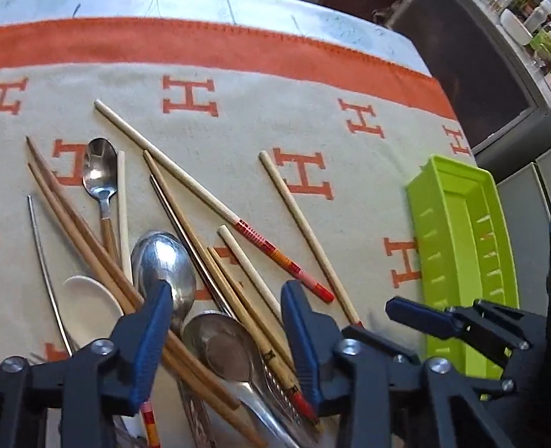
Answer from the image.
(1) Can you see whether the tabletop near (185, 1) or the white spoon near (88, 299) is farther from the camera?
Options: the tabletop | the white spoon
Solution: the tabletop
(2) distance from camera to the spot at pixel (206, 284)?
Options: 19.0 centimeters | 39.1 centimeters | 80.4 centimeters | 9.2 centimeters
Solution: 19.0 centimeters
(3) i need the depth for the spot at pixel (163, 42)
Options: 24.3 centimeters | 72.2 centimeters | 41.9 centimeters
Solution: 24.3 centimeters
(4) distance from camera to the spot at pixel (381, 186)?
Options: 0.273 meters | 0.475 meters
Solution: 0.273 meters
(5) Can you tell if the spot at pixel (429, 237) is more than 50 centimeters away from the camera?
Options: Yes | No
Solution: No
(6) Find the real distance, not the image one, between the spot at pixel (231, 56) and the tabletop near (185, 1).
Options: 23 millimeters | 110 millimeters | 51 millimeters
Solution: 110 millimeters
